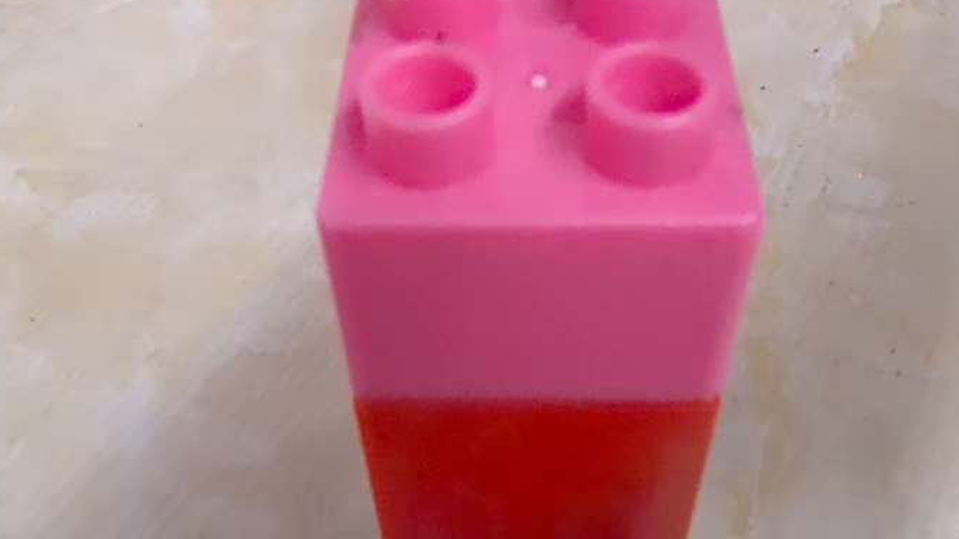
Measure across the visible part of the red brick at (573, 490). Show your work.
Physical size ≈ 3.0 cm
Edges: (374, 491), (698, 490)
Size in the image = √((698 − 374)² + (491 − 490)²) = 324 px
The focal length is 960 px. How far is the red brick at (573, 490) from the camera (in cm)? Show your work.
Distance from the camera = focal length × physical size / size in the image = 960 × 3.0 / 324 = 8.9 cm
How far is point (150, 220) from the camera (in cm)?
23.9
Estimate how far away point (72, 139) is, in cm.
25.9
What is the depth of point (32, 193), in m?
0.244
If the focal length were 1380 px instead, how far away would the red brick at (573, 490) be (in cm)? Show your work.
Distance from the camera = focal length × physical size / size in the image = 1380 × 3.0 / 324 = 12.8 cm
